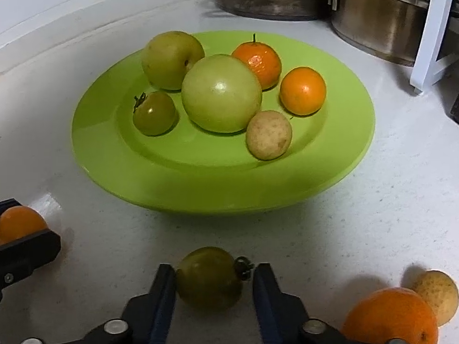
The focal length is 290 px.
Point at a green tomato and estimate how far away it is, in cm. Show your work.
Position in the image: (156, 112)
Edges: (132, 117), (176, 110)
Apparent size = sqrt((176 - 132)**2 + (117 - 110)**2) = 45 px
Real size ~ 2.9 cm
Distance from the camera = focal length * real size / apparent size = 290 * 2.9 / 45 = 18.7 cm
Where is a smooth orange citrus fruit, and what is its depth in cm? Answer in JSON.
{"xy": [20, 221], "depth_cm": 12.8}
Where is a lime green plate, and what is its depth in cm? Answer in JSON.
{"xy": [192, 170], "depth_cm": 16.3}
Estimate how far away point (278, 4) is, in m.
0.309
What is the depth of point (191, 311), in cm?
12.3
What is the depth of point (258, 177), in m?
0.150
